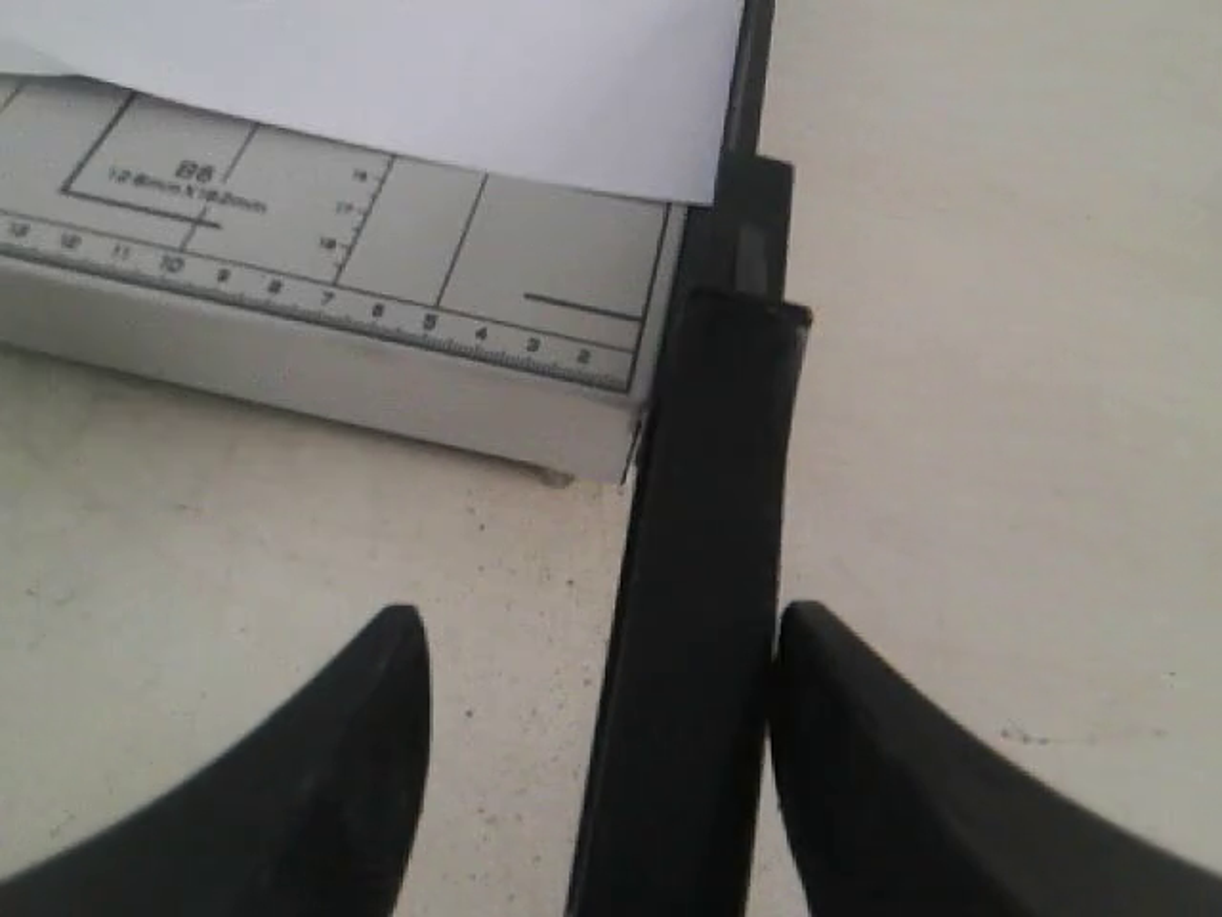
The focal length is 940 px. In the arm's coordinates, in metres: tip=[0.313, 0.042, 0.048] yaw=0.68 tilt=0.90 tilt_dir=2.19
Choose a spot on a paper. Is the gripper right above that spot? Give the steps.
Paper: pixel (583, 94)
Spot straight below the gripper: (604, 668)
Error right in the picture ≈ -0.003 m
Error up in the picture ≈ 0.144 m
Picture right, in the arm's axes = (cos(yaw), sin(yaw)) = (cos(0.68), sin(0.68)) = (0.778, 0.629)
Picture up, in the arm's axes = (-sin(yaw), cos(yaw)) = (-0.629, 0.778)
Move = error right × picture right + error up × picture up = -0.003 × (0.778, 0.629) + 0.144 × (-0.629, 0.778) = (-0.093, 0.110) m
New position = tip + move = (0.313, 0.042) + (-0.093, 0.110) = (0.220, 0.152) m
Length of the move = √((-0.093)² + 0.110²) = 0.144 m
Lined up (within 0.02 m)? 0.144 ≥ 0.02, so no
